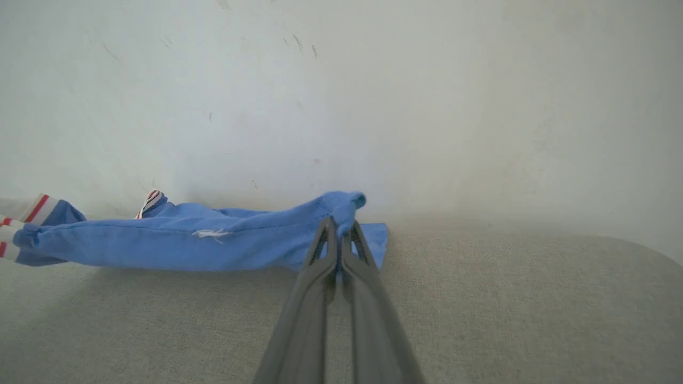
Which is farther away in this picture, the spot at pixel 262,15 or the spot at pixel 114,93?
spot at pixel 114,93
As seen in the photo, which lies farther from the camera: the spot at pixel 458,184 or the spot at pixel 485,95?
spot at pixel 458,184
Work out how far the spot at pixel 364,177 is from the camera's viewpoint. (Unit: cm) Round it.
41
